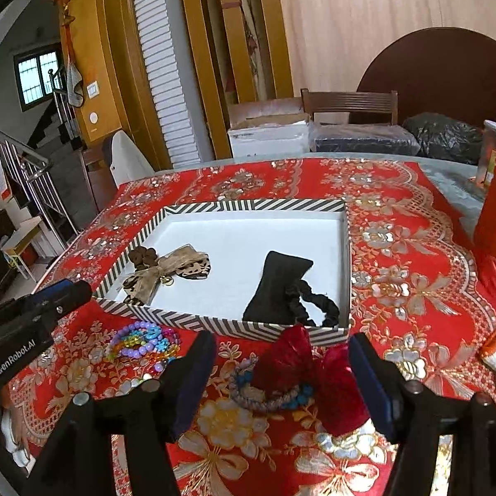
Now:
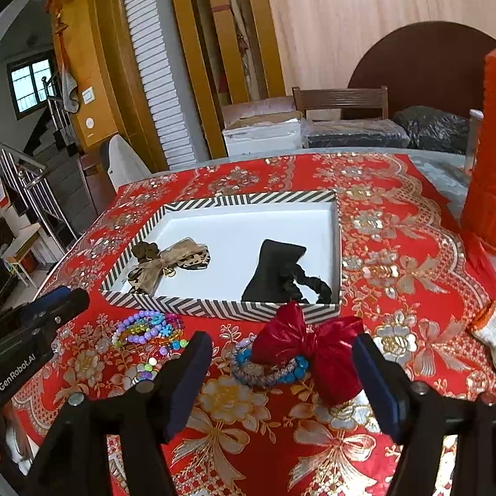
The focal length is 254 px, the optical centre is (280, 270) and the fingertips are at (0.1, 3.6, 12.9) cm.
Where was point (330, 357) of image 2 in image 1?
[336, 382]
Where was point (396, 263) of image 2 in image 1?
[406, 281]
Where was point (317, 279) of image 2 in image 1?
[325, 297]
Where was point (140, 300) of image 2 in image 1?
[136, 311]
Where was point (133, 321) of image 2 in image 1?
[128, 331]
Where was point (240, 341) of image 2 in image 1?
[241, 361]
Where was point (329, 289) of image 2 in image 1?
[337, 309]
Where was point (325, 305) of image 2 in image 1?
[333, 329]
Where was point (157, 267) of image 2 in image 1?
[154, 275]
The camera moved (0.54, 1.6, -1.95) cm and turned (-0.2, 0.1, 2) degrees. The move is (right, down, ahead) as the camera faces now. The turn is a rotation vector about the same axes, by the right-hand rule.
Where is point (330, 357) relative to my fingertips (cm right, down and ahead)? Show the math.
In image 1: (336, 382)
Lens distortion: too large to triangulate
Estimated depth ≈ 20.6 cm
Right of the camera ≈ 4.3 cm
Down from the camera ≈ 7.5 cm
From the fingertips = (right, down, depth) - fingertips = (4.3, 7.5, 20.6) - (0.1, 3.6, 12.9) = (4.2, 3.9, 7.7) cm
Between the fingers? no
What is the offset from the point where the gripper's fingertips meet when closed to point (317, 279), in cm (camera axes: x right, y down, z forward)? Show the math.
In image 1: (325, 297)
Lens distortion: small
Corrected for the turn = (325, 297) rotated by (0.2, -0.1, -2) degrees = (325, 295)
Shift in y = 295 - 279 = 16 px
Pixels from centre = 295 - 270 = 25 px
Depth = (focal length · move down - pixels from centre · move ahead) / shift = (254 · 1.6 - 25 · (-1.95)) / 16 = (406.4 - (-48.75)) / 16 = 455.15 / 16 = 28.4 cm
Right of the camera ≈ 4.3 cm
Down from the camera ≈ 1.1 cm
From the fingertips = (right, down, depth) - fingertips = (4.3, 1.1, 28.4) - (0.1, 3.6, 12.9) = (4.2, -2.5, 15.5) cm
Between the fingers? no
